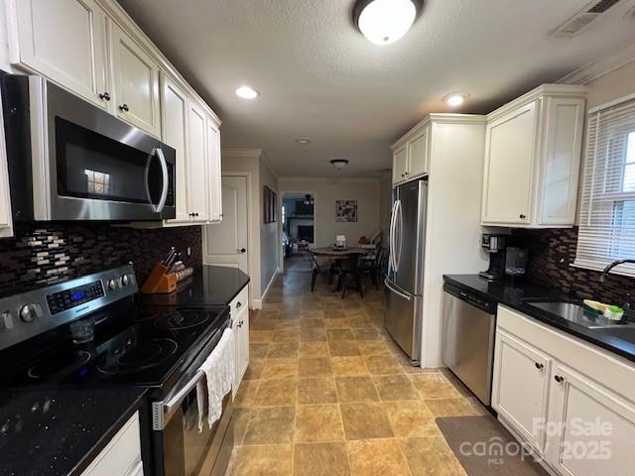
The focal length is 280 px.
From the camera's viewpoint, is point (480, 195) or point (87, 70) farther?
point (480, 195)

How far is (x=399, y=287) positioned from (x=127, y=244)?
7.89 feet

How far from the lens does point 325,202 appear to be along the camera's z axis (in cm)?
730

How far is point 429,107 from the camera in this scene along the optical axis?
7.95 ft

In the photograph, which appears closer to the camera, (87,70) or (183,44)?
(87,70)

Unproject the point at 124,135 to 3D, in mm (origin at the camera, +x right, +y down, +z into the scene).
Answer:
(-781, -415, 1117)

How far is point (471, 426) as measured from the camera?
1903 mm

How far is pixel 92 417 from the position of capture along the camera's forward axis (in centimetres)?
73

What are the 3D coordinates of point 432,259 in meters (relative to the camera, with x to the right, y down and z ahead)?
(1.04, 0.19, 2.51)

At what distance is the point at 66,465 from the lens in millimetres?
582

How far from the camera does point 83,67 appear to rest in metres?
1.03

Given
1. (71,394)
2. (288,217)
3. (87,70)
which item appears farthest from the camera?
(288,217)

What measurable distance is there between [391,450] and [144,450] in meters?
1.47

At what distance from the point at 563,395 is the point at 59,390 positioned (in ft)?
7.08

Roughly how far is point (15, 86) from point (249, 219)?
11.0 feet

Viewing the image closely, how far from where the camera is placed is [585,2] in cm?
123

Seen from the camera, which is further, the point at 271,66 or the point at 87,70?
the point at 271,66

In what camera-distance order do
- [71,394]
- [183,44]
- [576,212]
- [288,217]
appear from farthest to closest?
[288,217] > [576,212] > [183,44] > [71,394]

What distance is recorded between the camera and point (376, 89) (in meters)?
2.09

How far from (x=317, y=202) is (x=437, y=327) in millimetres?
5145

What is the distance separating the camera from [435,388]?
233 centimetres

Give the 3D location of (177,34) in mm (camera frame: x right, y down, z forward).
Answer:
(-748, -1086, 1471)

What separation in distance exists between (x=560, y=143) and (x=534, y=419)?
5.84 feet
